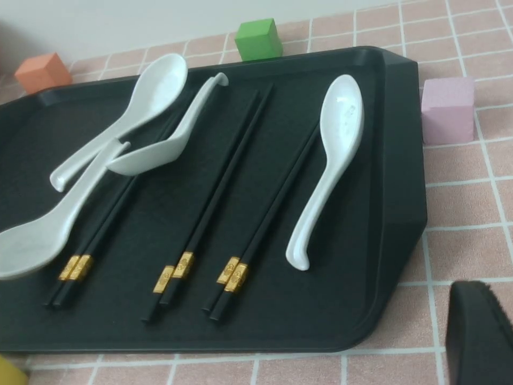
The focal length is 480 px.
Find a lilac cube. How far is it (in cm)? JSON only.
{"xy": [449, 91], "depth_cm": 36.5}
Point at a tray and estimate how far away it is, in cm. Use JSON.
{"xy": [311, 310], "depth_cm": 29.0}
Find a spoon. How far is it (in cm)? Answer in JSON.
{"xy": [342, 103], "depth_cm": 38.9}
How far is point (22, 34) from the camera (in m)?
0.61
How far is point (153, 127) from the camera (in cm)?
45.3
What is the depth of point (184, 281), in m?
0.33
